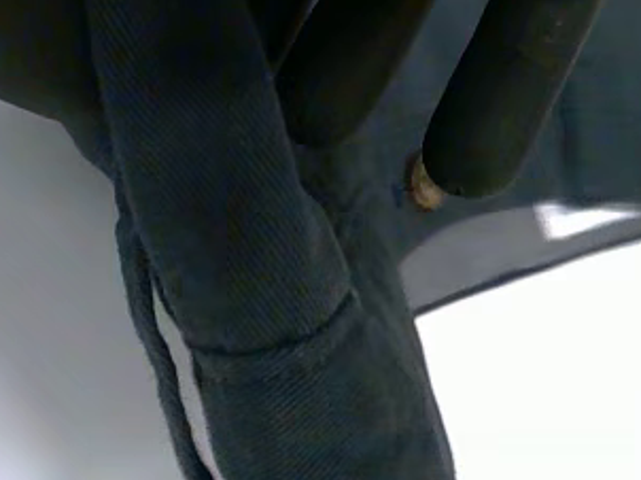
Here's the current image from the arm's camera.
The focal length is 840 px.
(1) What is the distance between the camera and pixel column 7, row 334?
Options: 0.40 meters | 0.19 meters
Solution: 0.19 meters
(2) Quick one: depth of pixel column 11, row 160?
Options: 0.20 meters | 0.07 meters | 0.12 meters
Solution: 0.20 meters
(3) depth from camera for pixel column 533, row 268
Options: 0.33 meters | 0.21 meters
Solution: 0.33 meters
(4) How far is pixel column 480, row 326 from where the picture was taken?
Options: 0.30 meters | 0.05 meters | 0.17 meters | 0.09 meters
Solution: 0.30 meters
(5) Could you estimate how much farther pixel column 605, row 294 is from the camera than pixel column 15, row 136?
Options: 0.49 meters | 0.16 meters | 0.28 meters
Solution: 0.16 meters
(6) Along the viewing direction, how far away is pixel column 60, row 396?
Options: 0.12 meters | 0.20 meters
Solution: 0.20 meters
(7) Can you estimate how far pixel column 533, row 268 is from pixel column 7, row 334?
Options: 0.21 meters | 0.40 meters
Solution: 0.21 meters
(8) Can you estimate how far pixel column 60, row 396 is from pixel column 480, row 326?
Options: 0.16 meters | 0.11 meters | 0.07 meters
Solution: 0.16 meters
